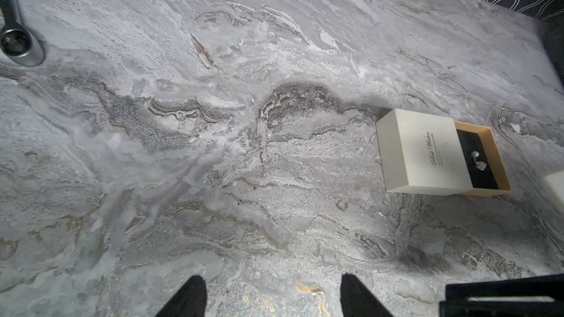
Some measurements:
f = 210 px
Could you work out how far sideways the hand has to go to line up with the earring?

right by 276 millimetres

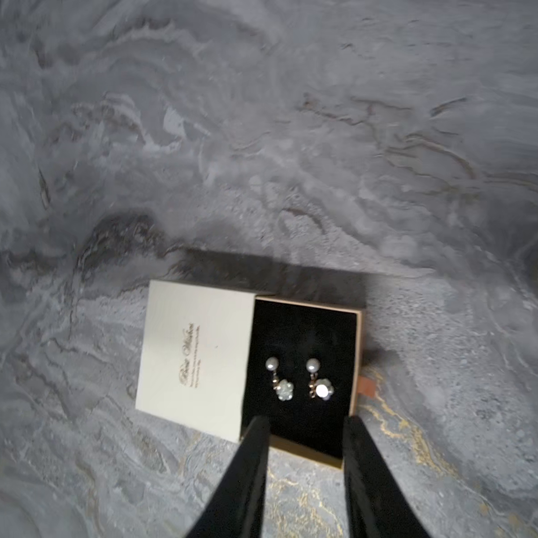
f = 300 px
Could you work out how far sideways the hand has to go to line up with the small glinting earring at <284, 387>?

left by 17 millimetres

